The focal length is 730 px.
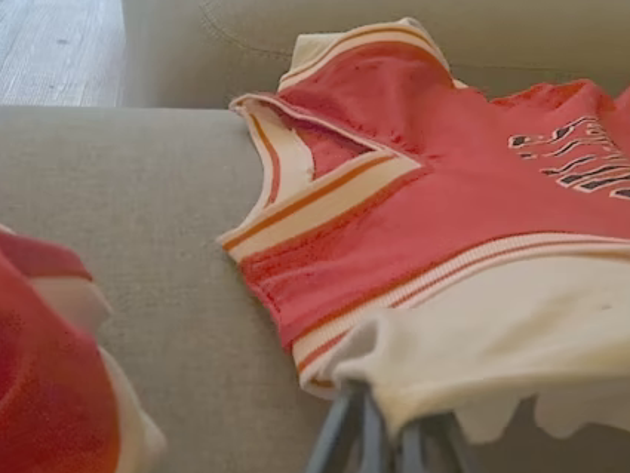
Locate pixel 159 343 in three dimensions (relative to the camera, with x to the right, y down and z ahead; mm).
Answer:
(-47, 33, 225)

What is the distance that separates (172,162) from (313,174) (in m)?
0.063

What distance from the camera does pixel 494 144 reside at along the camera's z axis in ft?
1.113

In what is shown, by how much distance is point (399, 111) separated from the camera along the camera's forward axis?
359 millimetres

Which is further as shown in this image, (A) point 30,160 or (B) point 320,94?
(B) point 320,94

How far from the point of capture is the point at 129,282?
24.9 cm

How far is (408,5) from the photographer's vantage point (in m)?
0.628

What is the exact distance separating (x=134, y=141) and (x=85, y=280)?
0.528 feet

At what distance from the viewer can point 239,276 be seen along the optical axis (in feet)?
0.836

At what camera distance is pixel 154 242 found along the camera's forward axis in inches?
10.64

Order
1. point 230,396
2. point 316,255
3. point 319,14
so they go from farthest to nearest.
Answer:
point 319,14 > point 316,255 > point 230,396

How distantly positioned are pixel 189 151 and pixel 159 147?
1.3 cm

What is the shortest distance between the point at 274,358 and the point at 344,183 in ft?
0.273

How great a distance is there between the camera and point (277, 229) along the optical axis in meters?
0.262

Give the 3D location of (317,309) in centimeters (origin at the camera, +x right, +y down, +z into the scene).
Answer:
(0.1, 2.2, 21.6)

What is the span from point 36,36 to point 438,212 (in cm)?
129.5

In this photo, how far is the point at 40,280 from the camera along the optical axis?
6.71 inches

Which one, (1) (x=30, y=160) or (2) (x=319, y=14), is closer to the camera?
(1) (x=30, y=160)

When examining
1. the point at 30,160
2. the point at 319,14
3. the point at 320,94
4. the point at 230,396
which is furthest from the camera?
the point at 319,14

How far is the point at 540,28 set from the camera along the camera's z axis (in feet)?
2.118

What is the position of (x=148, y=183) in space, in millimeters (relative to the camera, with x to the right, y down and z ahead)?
(-66, -21, 306)

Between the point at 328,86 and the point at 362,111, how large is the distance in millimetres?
29

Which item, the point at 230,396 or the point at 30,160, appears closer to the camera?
the point at 230,396
